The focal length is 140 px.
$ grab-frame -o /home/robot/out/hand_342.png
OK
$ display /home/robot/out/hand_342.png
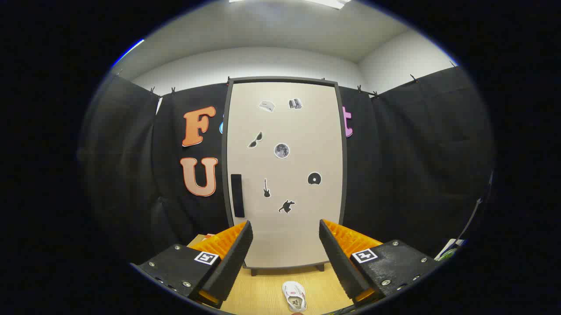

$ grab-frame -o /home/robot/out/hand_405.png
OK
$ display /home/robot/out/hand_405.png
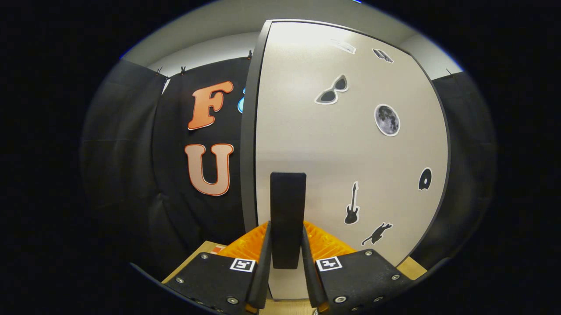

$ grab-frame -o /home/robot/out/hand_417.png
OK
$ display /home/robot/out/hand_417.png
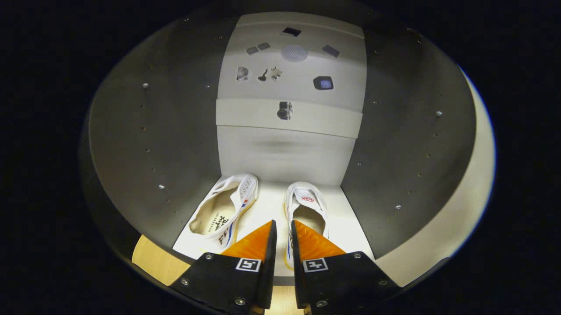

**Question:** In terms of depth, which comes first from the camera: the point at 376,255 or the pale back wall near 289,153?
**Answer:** point at 376,255

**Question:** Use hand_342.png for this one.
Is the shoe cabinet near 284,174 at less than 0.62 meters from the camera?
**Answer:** yes

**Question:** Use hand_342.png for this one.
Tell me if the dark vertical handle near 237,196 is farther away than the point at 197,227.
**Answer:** no

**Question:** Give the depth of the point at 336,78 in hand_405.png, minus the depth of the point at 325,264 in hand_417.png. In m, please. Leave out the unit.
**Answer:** 0.079

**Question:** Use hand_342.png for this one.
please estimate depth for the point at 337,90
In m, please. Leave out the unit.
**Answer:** 0.380

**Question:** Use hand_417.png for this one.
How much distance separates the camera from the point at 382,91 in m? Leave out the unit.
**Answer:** 0.193

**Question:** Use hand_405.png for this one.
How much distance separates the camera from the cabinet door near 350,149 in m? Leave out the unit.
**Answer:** 0.149

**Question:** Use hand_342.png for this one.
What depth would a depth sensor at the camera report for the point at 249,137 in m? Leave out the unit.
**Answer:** 0.362

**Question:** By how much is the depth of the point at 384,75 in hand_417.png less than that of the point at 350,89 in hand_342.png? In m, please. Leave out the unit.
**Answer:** 0.851

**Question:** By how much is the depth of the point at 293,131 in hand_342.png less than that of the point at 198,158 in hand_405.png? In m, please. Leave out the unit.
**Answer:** 0.318

